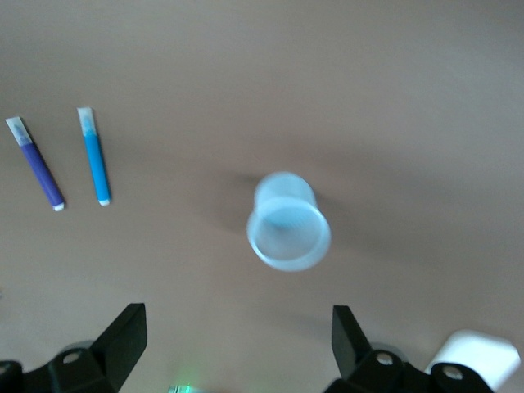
From the camera's view, does the blue cup add to the count of things on the gripper's right side? Format: JSON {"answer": "yes"}
Is the gripper's horizontal pixel coordinate larger or smaller than the blue cup's, when x is measured from the right edge of the camera image? Format: JSON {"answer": "larger"}
